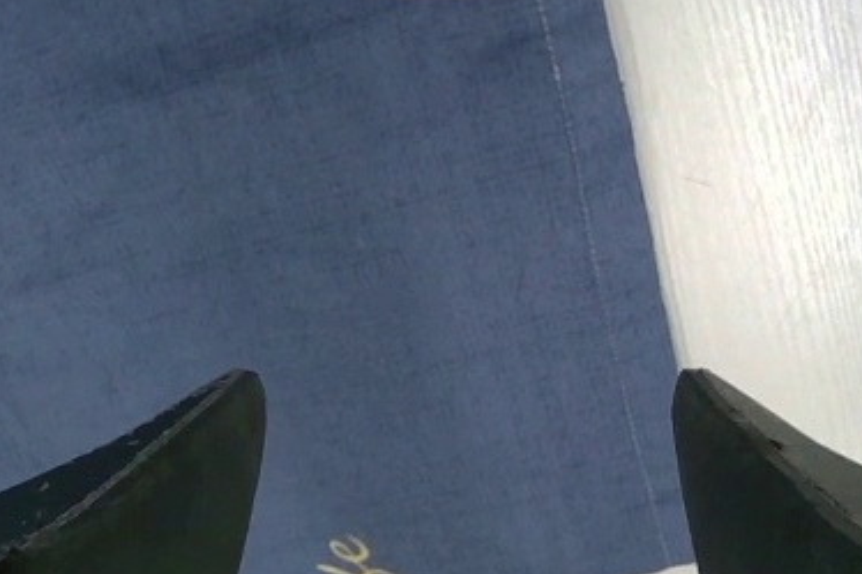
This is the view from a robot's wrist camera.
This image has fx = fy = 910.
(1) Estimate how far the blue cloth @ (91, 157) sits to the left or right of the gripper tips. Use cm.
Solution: 13.1 cm to the left
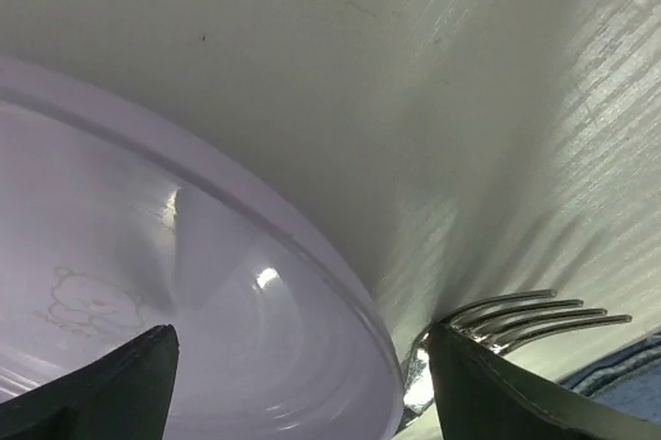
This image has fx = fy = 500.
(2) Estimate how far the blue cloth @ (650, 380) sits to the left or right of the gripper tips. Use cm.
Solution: 10.0 cm to the right
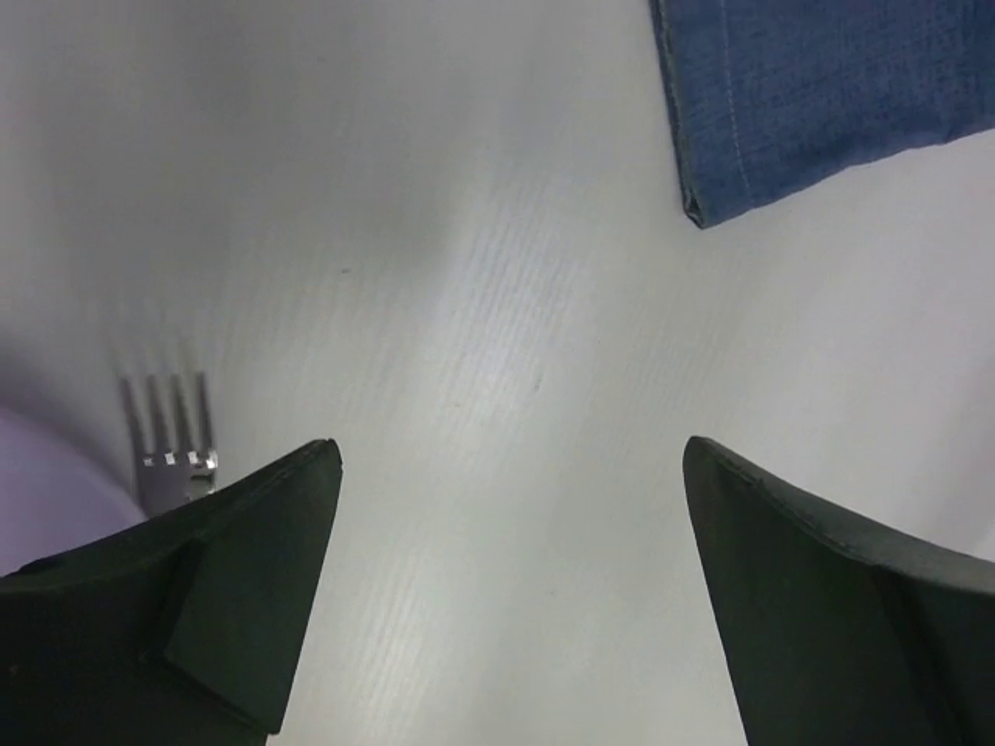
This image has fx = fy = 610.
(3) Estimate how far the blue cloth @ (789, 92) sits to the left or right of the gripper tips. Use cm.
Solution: 9.7 cm to the right
